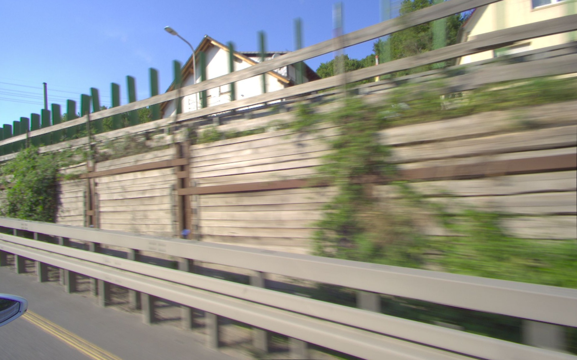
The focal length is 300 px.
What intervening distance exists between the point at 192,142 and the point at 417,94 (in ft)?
11.0

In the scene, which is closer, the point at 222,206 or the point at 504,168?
the point at 504,168

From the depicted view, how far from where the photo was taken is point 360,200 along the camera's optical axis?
10.5ft

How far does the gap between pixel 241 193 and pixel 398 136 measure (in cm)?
216

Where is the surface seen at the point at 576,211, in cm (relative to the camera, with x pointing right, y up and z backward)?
(224, -20, -230)

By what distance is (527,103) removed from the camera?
8.49 feet

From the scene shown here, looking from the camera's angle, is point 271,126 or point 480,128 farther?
point 271,126

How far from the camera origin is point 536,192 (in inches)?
95.4

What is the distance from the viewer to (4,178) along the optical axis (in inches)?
326

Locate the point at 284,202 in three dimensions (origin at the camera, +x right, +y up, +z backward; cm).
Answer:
(-6, -20, -374)

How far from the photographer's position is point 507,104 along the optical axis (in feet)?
9.12

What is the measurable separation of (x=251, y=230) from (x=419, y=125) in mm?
2398

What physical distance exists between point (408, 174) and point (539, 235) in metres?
1.13

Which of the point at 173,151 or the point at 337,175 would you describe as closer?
the point at 337,175

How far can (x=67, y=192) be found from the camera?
683 cm

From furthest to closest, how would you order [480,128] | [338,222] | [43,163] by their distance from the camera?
[43,163] → [338,222] → [480,128]

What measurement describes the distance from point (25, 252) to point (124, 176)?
1.93 m

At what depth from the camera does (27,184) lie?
22.5ft

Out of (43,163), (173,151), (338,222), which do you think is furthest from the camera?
(43,163)

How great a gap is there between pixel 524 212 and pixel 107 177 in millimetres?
6666

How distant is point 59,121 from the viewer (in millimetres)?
8003

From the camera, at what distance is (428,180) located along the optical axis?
2874mm

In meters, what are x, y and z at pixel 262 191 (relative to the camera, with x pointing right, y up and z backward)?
(-0.36, -0.08, -3.94)
